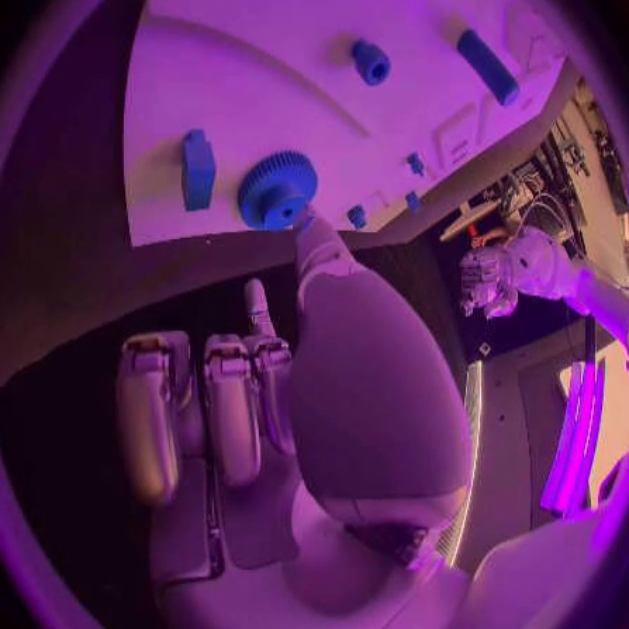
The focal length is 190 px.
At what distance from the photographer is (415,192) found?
259mm

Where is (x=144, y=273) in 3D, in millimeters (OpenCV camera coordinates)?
(-149, -29, 124)

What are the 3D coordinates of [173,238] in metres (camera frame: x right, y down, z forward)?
(-0.105, -0.046, 0.113)

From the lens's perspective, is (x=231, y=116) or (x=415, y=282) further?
(x=415, y=282)

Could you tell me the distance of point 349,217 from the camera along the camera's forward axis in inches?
8.78

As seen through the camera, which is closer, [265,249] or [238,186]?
[238,186]

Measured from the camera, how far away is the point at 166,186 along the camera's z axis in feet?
0.246

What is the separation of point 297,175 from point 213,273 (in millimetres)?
151

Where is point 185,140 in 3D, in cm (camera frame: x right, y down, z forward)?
(-6.0, -6.6, 6.2)

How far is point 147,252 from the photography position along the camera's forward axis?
0.356ft

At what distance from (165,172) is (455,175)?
16.02 inches

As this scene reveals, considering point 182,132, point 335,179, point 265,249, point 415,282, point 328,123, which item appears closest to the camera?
point 182,132

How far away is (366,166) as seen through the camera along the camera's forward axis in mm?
153

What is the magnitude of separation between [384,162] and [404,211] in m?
0.217

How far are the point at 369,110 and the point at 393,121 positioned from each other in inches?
1.22

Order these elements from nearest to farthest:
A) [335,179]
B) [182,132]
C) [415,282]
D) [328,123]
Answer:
1. [182,132]
2. [328,123]
3. [335,179]
4. [415,282]

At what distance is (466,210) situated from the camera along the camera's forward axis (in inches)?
45.13

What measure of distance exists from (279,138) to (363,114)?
57 mm

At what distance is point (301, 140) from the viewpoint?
9.9 cm

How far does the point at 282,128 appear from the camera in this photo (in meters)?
0.086

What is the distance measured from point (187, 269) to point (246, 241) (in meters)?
0.067

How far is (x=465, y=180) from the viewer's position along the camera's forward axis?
29.8 cm

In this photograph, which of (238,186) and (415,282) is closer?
(238,186)
